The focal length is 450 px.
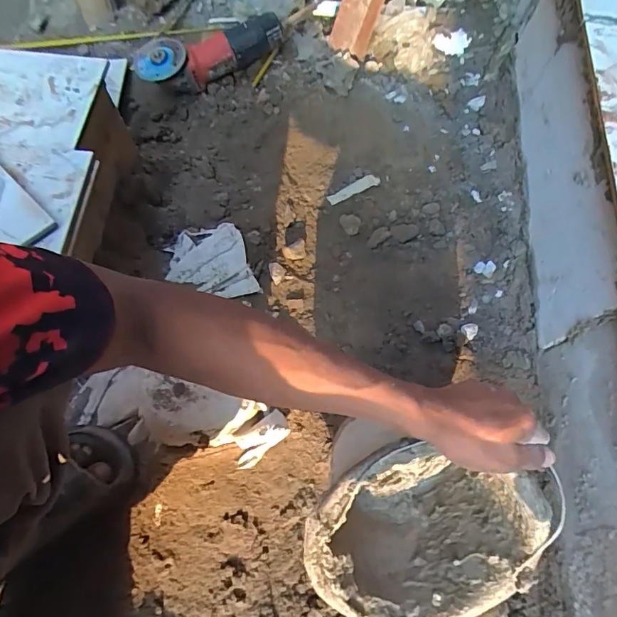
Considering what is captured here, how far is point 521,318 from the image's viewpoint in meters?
0.665

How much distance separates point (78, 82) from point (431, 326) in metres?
0.578

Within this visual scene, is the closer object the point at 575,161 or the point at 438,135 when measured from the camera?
the point at 575,161

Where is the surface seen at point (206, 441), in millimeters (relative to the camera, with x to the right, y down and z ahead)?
(-115, 149, 503)

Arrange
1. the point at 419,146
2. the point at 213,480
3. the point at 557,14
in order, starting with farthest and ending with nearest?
the point at 419,146, the point at 557,14, the point at 213,480

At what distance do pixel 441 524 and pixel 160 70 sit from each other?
2.641 feet

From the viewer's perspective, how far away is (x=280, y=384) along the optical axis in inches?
13.14

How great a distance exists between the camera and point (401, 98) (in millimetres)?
883

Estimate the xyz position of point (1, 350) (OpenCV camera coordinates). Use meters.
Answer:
(-0.155, 0.021, 0.225)

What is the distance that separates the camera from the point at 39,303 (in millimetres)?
238

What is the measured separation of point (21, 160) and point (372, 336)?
1.632 ft

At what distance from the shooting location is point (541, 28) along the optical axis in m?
0.753

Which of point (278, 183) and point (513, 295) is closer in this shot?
point (513, 295)

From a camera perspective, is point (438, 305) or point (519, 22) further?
point (519, 22)

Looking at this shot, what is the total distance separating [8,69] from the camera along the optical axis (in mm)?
553

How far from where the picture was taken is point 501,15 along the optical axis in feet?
2.847

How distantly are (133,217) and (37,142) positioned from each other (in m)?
0.169

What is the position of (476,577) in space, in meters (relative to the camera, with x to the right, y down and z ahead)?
(0.177, 0.284, 0.471)

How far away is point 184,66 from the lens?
2.456ft

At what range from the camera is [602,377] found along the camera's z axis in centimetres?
48.9

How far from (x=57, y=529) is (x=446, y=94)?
0.962 m

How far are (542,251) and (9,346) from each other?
669mm

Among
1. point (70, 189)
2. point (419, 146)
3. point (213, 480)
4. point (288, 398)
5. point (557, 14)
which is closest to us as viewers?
point (288, 398)
